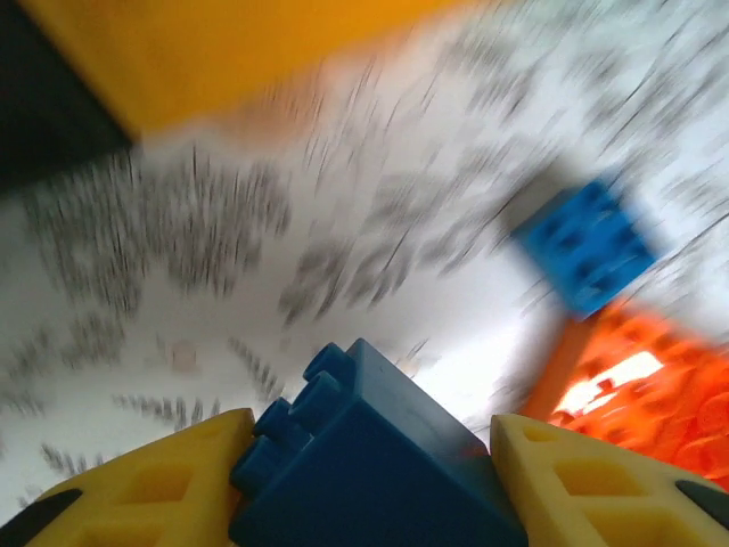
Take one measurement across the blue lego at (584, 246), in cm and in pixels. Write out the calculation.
Physical size ≈ 2.9 cm
Endpoints: (548, 276), (626, 214)
Size in pixels = √((626 − 548)² + (276 − 214)²) = 100 px
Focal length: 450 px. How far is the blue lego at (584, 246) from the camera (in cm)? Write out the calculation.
Distance = focal length × physical size / size in pixels = 450 × 2.9 / 100 = 13.1 cm
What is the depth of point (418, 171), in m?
0.147
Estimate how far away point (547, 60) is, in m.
0.147
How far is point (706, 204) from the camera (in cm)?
15.1
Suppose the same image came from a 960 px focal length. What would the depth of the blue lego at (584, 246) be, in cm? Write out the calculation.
Distance = focal length × physical size / size in pixels = 960 × 2.9 / 100 = 27.8 cm
